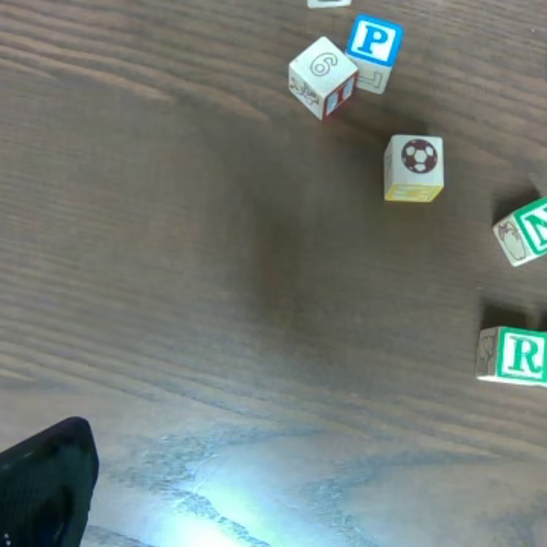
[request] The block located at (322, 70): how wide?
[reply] ~3.7 cm.
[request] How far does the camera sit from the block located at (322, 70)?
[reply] ~28.9 cm.
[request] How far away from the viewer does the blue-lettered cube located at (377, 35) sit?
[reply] ~29.6 cm.
